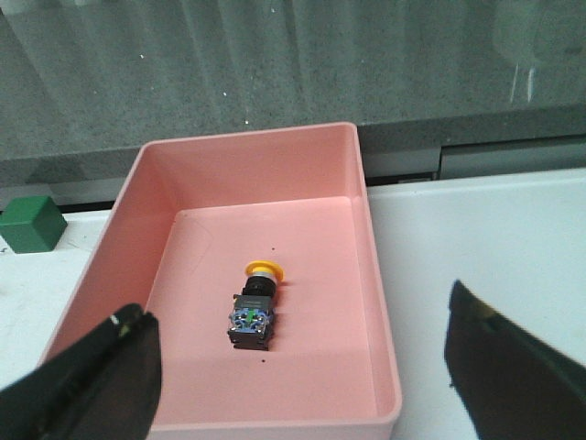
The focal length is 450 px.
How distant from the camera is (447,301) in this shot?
1.374ft

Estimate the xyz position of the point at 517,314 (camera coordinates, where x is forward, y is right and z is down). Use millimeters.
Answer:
(401, 201, 93)

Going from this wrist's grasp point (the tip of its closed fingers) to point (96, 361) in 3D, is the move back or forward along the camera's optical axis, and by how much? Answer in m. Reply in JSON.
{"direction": "back", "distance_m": 0.030}

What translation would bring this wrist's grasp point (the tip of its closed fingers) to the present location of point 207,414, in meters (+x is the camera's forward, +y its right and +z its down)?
(0.246, -0.069, 0.132)

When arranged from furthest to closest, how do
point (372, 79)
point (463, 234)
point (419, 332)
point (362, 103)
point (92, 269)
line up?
point (372, 79) → point (362, 103) → point (463, 234) → point (419, 332) → point (92, 269)

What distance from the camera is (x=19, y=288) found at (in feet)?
1.636

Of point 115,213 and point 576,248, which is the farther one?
point 576,248

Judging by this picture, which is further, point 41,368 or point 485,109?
point 485,109

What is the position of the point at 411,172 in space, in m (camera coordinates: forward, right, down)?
(0.550, 0.148, -0.045)

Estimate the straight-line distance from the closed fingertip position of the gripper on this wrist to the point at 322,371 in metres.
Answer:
0.282

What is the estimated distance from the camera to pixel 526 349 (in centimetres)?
8.4

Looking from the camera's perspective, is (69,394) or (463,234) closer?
(69,394)

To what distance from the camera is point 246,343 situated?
1.295 ft

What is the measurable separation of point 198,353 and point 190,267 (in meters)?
0.106

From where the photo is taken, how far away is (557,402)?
70mm

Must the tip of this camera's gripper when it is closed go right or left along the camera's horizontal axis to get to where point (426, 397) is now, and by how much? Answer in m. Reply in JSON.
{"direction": "right", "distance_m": 0.104}

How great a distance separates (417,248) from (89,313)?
313mm

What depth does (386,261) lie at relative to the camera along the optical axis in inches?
18.19

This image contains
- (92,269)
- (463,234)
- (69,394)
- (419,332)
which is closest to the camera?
(69,394)

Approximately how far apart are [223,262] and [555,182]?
382 mm

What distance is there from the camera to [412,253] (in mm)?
466

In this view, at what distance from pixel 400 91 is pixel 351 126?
4.13 inches

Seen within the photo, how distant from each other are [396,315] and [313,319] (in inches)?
3.00

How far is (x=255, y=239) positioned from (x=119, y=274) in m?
0.151

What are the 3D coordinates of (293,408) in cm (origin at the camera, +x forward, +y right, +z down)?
(35.8, 0.3, 15.7)

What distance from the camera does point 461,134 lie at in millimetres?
497

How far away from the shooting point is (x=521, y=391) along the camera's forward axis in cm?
8.1
